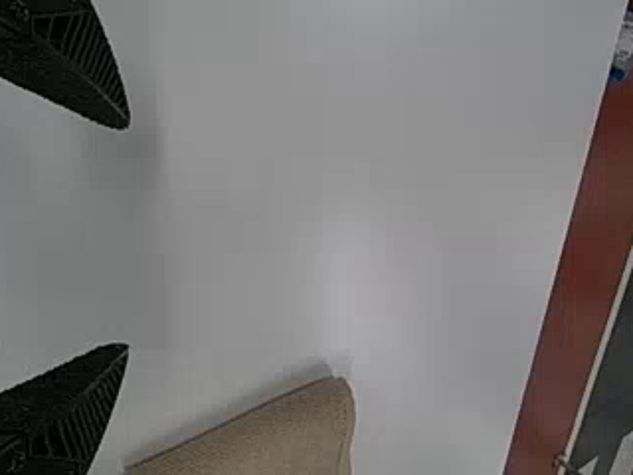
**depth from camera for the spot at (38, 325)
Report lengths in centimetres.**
From the lens, the spot at (38, 325) is about 22.1 cm away.

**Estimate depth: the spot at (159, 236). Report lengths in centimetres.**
The camera is separated from the spot at (159, 236) by 24.1 cm.

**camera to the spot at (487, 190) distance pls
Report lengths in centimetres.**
The distance from the camera to the spot at (487, 190) is 38.5 cm.

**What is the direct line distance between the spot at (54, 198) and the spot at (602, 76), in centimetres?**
From the spot at (54, 198) to the spot at (602, 76) it is 48.0 cm.

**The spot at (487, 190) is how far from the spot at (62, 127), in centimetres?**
Taking depth into account, the spot at (62, 127) and the spot at (487, 190) are 33.0 cm apart.

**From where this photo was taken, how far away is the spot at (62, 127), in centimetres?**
The range from the camera to the spot at (62, 127) is 19.9 cm.

